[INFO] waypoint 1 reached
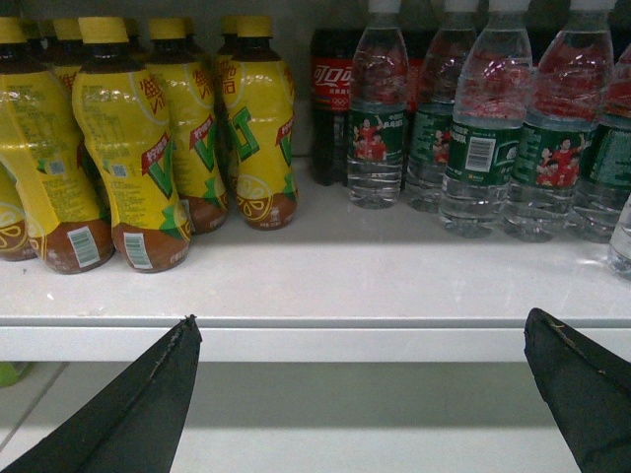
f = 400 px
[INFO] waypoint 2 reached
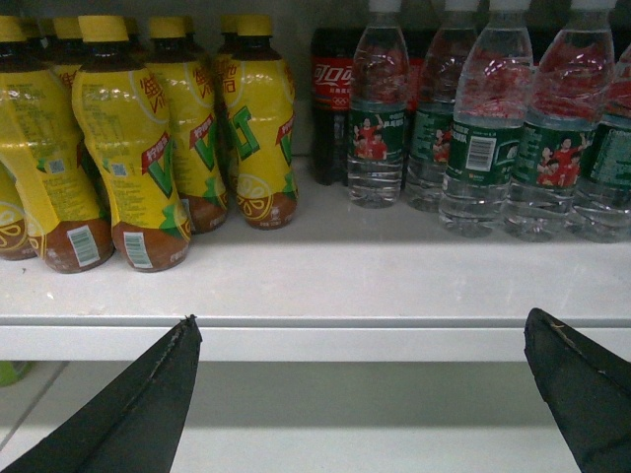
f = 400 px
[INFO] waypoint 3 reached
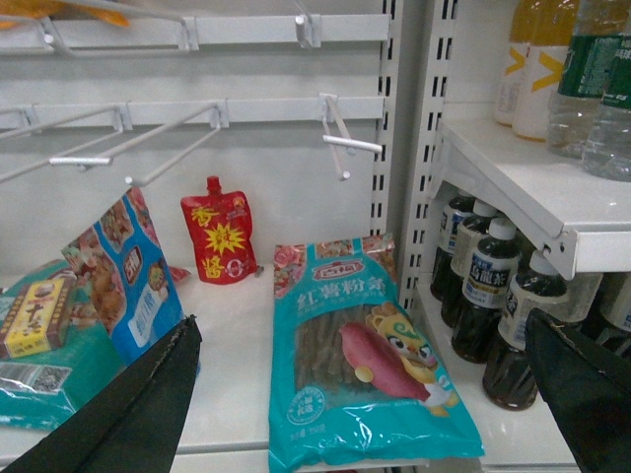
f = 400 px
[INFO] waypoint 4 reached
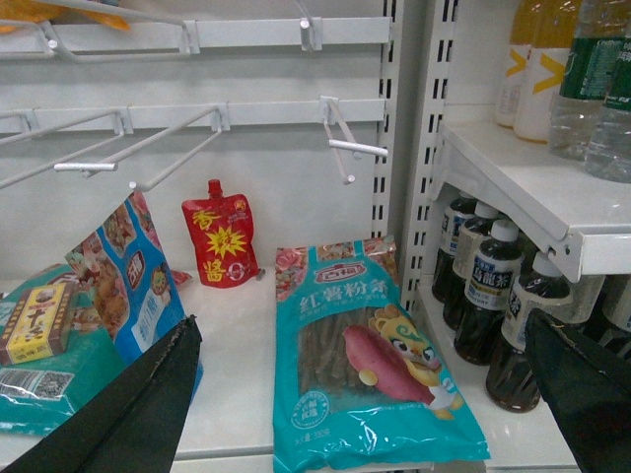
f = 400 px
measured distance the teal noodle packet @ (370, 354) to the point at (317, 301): 12.8cm
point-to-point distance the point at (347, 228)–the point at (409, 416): 35.7cm
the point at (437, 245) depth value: 70.6cm
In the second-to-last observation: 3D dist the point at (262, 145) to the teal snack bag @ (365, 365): 35.4cm
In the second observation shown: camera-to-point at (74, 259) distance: 35.1cm
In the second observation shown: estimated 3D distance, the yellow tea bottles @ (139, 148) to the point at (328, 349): 21.4cm
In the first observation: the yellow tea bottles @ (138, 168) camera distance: 30.9cm
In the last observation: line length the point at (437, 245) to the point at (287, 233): 26.6cm
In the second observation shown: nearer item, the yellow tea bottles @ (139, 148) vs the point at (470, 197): the yellow tea bottles @ (139, 148)
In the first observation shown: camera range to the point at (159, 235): 34.3cm
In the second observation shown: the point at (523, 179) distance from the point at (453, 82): 12.0cm
